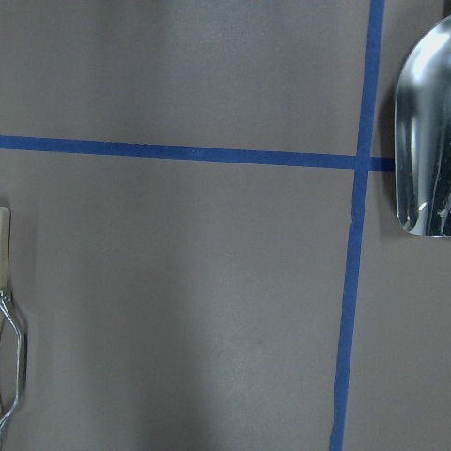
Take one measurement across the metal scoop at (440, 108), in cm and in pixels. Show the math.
Physical size ≈ 14.3 cm
Opposite edges: (440, 21), (440, 236)
Size in the image = 236 − 21 = 215 px
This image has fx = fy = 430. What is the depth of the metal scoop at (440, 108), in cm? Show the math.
Depth = focal length × physical size ÷ size in the image = 430 × 14.3 ÷ 215 = 28.6 cm
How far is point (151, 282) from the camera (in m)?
0.333
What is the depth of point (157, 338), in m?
0.335
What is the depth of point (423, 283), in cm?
32.1
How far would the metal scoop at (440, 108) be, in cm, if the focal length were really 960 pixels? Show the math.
Depth = focal length × physical size ÷ size in the image = 960 × 14.3 ÷ 215 = 63.9 cm
